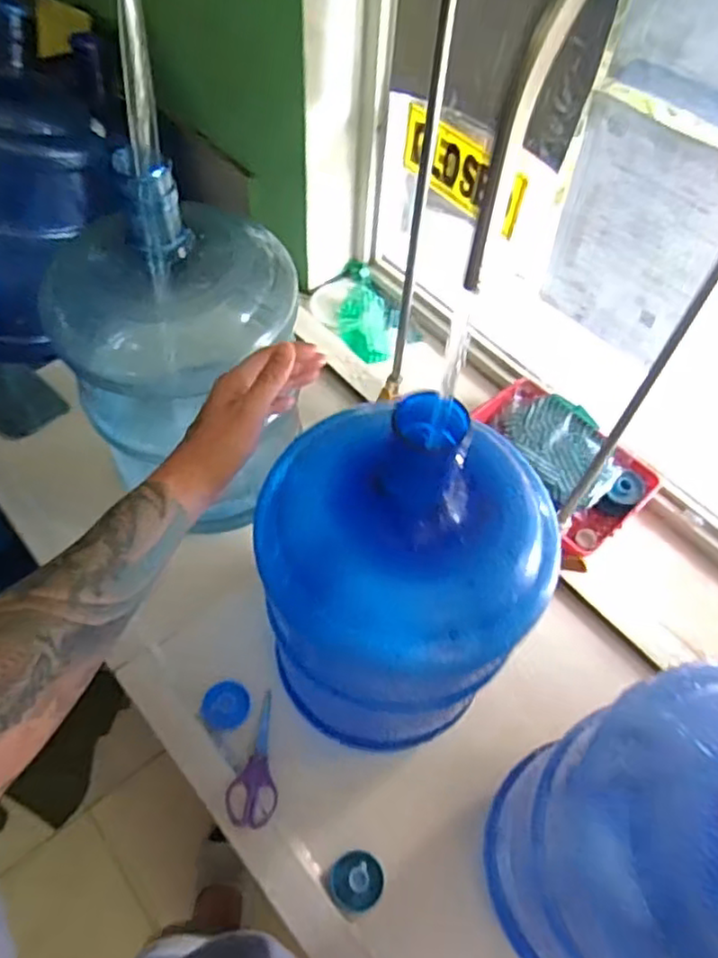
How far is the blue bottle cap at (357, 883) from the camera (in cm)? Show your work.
Opposite edges: (354, 850), (354, 915)
Real size ≈ 6.9 cm
Apparent size = 915 - 850 = 65 px
Focal length ≈ 650 px
Distance = focal length × real size / apparent size = 650 × 6.9 / 65 = 69.0 cm
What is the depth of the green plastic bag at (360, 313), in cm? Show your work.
Opposite edges: (363, 264), (363, 361)
Real size ≈ 16.9 cm
Apparent size = 361 - 264 = 97 px
Distance = focal length × real size / apparent size = 650 × 16.9 / 97 = 113.2 cm
